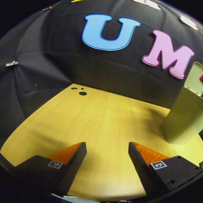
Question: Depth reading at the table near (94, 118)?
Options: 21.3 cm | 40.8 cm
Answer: 40.8 cm

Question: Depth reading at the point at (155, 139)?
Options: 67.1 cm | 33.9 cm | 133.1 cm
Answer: 33.9 cm

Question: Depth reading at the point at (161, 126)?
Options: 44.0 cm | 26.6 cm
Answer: 44.0 cm

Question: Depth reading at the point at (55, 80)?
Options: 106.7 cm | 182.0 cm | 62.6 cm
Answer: 62.6 cm

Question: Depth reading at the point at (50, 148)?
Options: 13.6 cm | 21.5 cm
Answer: 21.5 cm

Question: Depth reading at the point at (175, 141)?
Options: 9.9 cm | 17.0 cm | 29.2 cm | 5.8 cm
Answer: 29.2 cm

